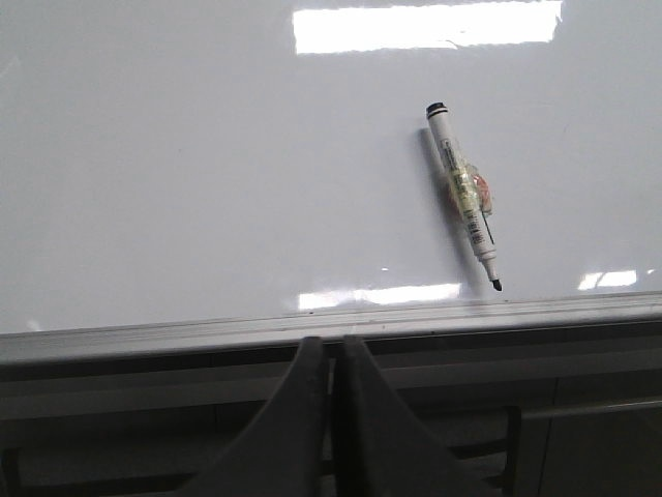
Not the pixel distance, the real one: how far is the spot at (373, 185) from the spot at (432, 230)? approximately 5.3 cm
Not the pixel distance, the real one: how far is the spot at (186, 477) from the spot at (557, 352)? approximately 29.0 cm
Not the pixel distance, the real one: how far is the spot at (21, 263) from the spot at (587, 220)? approximately 38.7 cm
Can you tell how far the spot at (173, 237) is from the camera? approximately 34.2 cm
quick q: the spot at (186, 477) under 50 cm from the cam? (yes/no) yes
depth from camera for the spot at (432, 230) approximately 36.3 cm
